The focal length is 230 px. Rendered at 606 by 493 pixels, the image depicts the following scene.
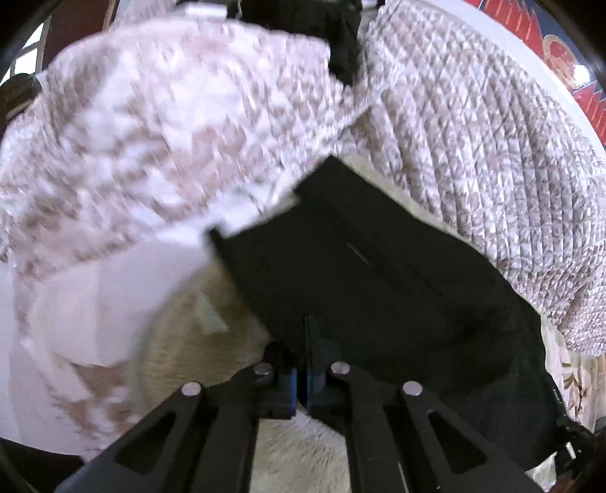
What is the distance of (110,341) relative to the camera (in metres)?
0.101

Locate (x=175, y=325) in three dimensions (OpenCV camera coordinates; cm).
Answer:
(-7.0, 3.7, 11.5)

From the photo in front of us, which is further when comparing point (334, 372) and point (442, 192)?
point (442, 192)

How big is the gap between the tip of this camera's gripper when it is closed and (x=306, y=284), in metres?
0.044

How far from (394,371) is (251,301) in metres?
0.118

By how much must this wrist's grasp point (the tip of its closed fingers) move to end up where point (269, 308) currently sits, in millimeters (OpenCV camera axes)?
(-19, -4, 14)

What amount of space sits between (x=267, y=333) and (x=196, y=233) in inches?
3.99

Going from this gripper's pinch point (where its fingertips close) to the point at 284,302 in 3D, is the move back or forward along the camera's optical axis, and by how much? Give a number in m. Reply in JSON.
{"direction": "forward", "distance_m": 0.021}

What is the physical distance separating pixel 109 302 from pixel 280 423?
13.0 centimetres

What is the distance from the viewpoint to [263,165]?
0.830 ft

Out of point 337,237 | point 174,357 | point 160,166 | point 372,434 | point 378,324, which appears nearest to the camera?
point 372,434

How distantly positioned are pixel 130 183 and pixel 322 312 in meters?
0.175

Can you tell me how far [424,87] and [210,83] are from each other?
0.411 meters

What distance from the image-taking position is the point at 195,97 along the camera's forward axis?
12.9 centimetres

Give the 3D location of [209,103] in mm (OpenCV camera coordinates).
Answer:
(-70, -121, 140)

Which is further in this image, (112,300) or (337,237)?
(337,237)

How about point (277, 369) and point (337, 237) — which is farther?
point (337, 237)

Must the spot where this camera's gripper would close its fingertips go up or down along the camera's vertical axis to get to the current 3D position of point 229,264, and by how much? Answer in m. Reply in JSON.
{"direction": "up", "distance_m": 0.032}

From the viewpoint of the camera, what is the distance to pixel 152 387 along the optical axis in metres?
0.091

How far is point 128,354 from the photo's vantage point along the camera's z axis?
0.103 metres

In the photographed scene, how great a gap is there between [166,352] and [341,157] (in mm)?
370

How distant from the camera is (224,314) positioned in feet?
0.432

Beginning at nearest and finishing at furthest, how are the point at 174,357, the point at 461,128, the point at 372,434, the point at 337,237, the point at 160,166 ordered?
the point at 372,434
the point at 174,357
the point at 160,166
the point at 337,237
the point at 461,128

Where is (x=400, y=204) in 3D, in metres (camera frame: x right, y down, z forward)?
(0.158, -0.087, 0.334)

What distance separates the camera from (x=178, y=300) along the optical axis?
126 millimetres

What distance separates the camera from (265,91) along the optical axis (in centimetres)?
18.5

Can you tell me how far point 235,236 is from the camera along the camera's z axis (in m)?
0.181
